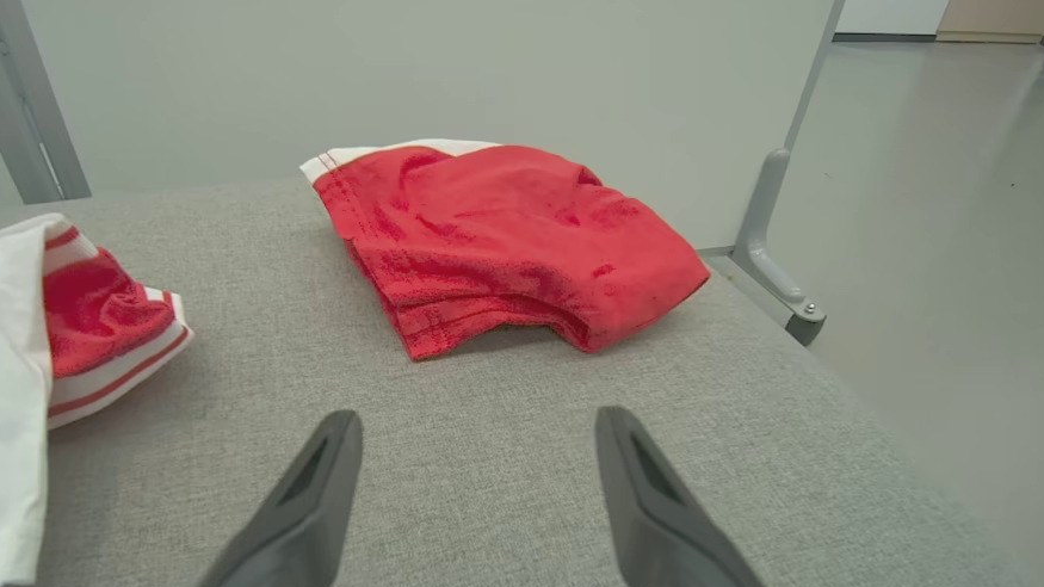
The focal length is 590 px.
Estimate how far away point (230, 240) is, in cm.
34.0
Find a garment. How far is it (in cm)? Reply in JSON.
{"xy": [490, 236], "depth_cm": 26.7}
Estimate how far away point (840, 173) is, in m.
1.875
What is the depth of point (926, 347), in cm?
122.9
